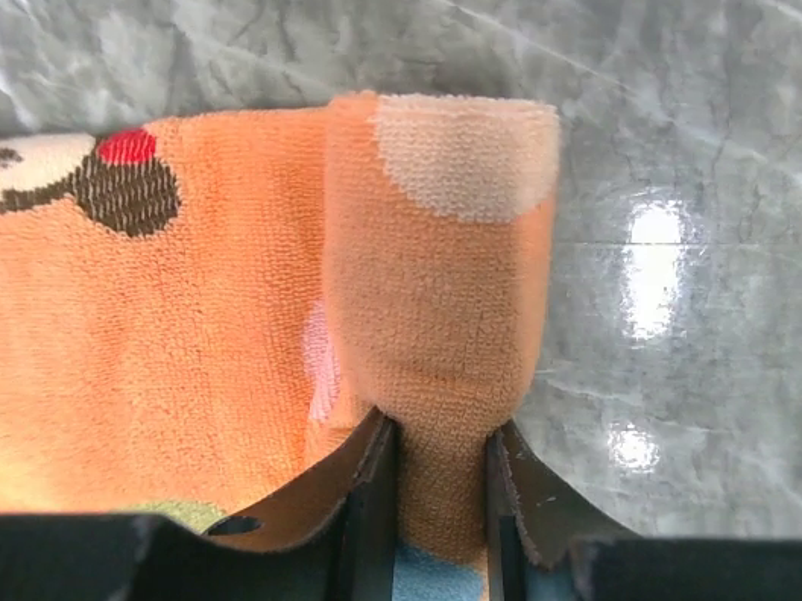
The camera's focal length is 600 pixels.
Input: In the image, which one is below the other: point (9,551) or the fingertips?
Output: Point (9,551) appears below the fingertips in the image.
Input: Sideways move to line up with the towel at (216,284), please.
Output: Best guess: 5.7 cm to the left.
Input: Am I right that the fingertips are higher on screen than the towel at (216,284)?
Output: No.
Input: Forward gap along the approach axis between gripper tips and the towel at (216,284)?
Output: 2.2 cm ahead.
